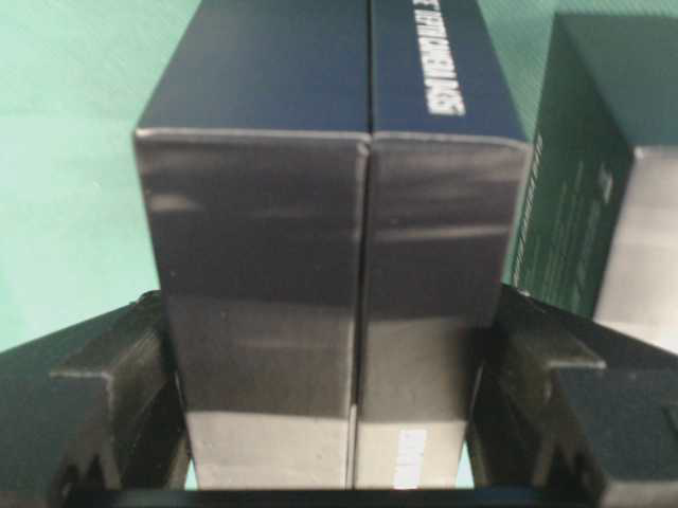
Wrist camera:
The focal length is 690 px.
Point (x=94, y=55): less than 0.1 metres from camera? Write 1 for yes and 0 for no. 0
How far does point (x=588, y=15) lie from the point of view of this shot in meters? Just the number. 0.181
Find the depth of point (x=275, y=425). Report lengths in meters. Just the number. 0.123
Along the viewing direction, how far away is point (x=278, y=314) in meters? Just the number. 0.108
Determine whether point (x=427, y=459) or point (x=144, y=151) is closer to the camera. point (x=144, y=151)
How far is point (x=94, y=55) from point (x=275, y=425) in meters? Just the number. 0.141
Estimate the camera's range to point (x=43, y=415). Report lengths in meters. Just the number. 0.082
